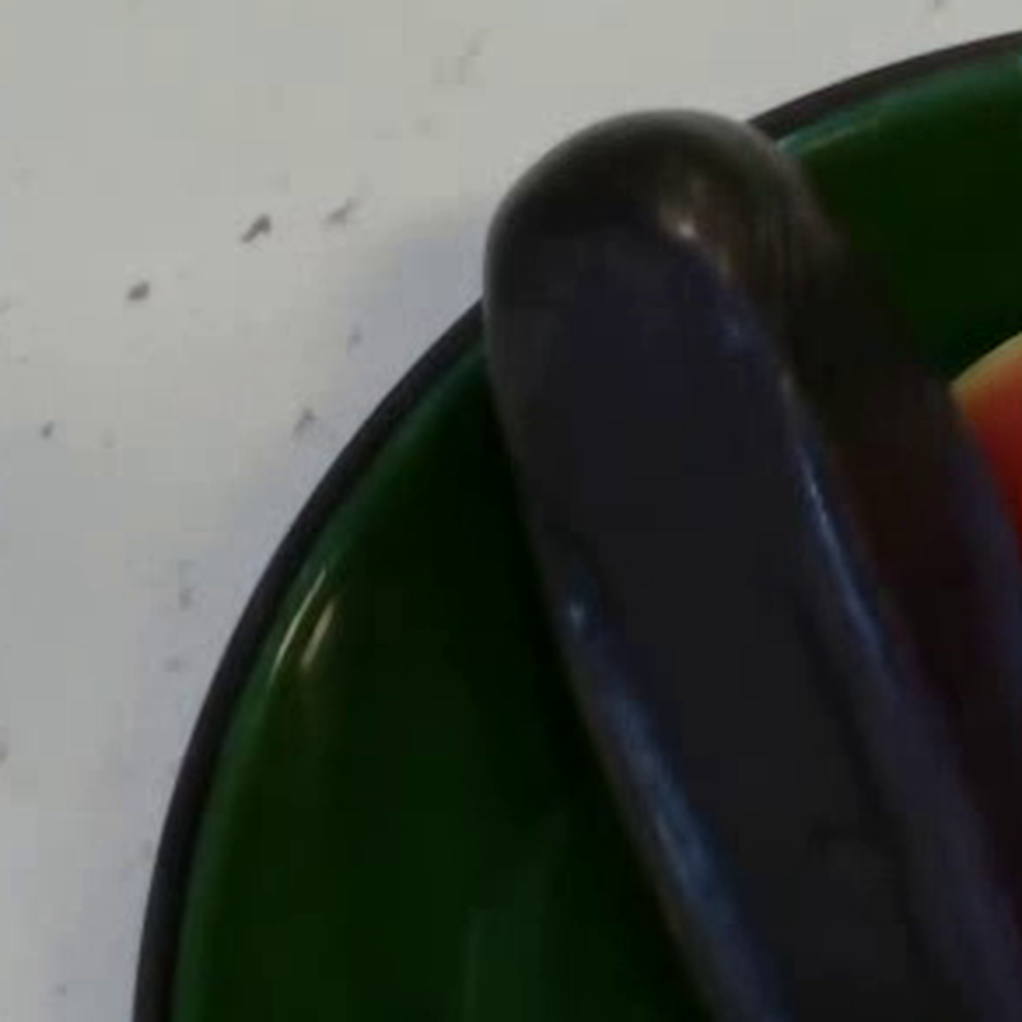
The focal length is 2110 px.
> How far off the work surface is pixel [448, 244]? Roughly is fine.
It's 0 in up.
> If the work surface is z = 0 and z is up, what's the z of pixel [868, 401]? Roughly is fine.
Its height is 2 in.
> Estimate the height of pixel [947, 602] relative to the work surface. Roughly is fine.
It's 2 in up.
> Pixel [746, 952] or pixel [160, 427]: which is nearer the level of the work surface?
It's pixel [160, 427].
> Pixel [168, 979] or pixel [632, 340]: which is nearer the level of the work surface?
Pixel [168, 979] is lower.
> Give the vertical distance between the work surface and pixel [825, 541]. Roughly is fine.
Its height is 2 in.
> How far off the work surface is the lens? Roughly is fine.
The camera is at 9 in.
